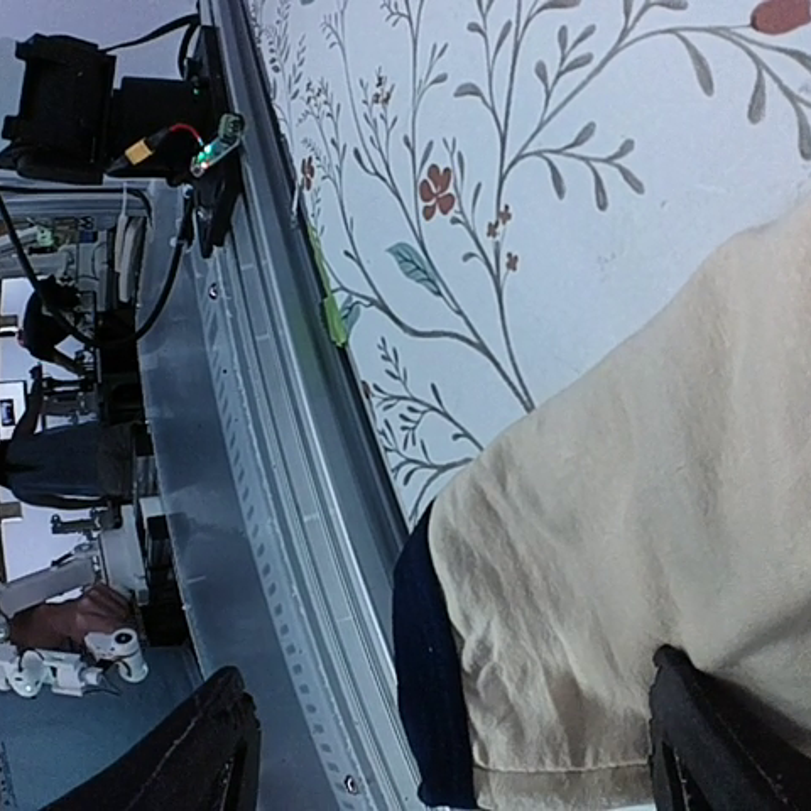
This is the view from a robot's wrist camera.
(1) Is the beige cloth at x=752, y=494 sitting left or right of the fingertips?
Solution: Hmm, right.
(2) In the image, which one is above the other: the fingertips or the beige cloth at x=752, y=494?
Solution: The beige cloth at x=752, y=494 appears above the fingertips in the image.
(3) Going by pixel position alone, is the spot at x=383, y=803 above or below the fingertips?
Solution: In the photo, the spot at x=383, y=803 is below the fingertips.
